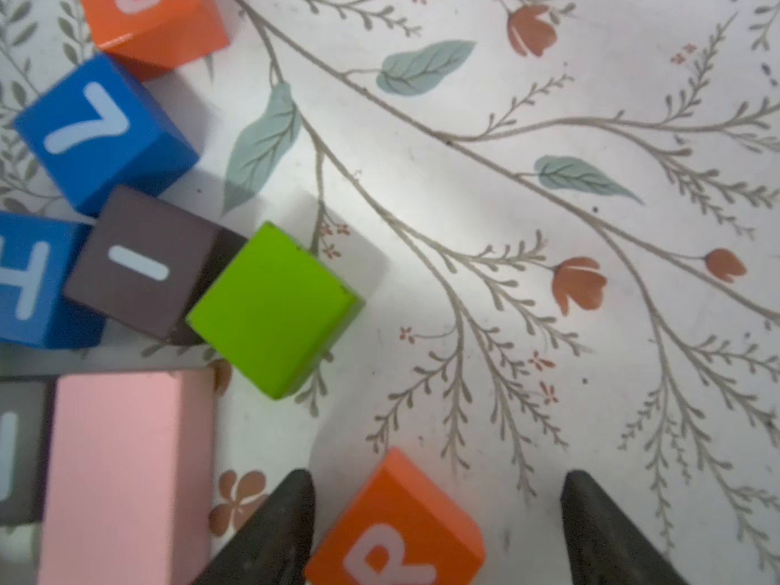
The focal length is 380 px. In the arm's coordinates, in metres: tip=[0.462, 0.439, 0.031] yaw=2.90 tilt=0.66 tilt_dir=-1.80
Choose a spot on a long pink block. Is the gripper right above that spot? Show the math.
Long pink block: at (126, 541)
Spot straight below the gripper: (440, 497)
Error right in the image ≈ -0.071 m
Error up in the image ≈ -0.006 m
Image right, in the arm's axes = (cos(yaw), sin(yaw)) = (cos(2.90), sin(2.90)) = (-0.971, 0.239)
Image up, in the arm's axes = (-sin(yaw), cos(yaw)) = (-0.239, -0.971)
Move = error right × image right + error up × image up = -0.071 × (-0.971, 0.239) + (-0.006) × (-0.239, -0.971) = (0.070, -0.011) m
New position = tip + move = (0.462, 0.439) + (0.070, -0.011) = (0.532, 0.428) m
Distance to move = √(0.070² + (-0.011)²) = 0.071 m
Lined up (within 0.02 m)? 0.071 ≥ 0.02, so no
